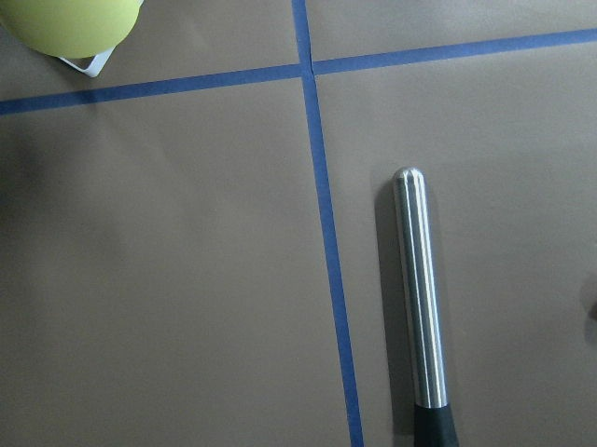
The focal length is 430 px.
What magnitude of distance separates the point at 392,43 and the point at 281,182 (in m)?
0.132

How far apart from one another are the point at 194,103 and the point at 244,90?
3.8 centimetres

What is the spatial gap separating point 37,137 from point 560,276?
0.403m

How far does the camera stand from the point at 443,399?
31.5 centimetres

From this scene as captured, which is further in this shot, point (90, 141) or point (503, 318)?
point (503, 318)

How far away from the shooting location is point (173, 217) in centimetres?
31.7

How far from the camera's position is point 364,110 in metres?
0.321

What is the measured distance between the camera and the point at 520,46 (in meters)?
0.325

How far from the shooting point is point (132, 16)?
0.234 metres

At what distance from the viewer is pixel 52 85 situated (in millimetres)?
308

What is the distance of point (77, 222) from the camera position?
31.4cm

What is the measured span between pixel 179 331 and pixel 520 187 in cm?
27.9

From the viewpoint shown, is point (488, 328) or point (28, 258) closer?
point (28, 258)

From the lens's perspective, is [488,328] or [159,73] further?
[488,328]

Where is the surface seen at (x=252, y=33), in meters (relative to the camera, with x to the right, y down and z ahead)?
(-0.034, -0.140, 0.314)

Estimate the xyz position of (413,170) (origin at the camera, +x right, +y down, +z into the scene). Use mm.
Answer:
(82, -39, 309)

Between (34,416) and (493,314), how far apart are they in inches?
13.88

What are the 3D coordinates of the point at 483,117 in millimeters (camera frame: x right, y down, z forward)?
(139, -81, 326)

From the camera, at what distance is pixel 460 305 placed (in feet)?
1.088

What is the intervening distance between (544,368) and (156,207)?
0.321 meters

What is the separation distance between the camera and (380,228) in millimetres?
326
